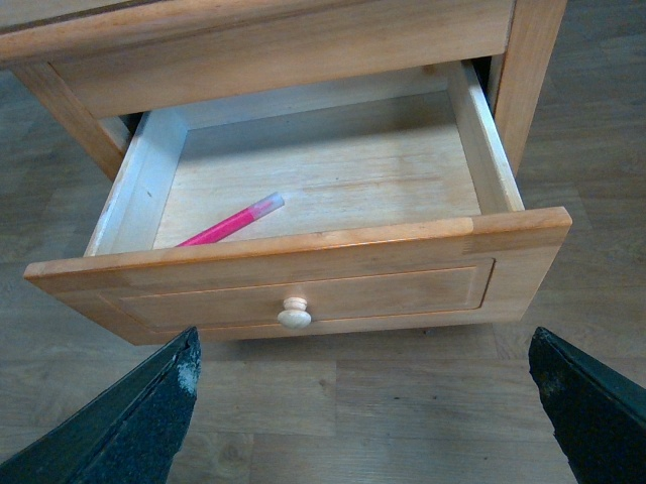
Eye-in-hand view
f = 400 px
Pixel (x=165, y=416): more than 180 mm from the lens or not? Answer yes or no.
no
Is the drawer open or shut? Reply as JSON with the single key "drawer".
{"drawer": "open"}
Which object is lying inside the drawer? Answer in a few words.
a pink marker
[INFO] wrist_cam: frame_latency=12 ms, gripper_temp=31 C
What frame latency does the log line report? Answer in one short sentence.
The reported frame latency is 12 ms.
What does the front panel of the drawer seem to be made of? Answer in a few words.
light-coloured wood
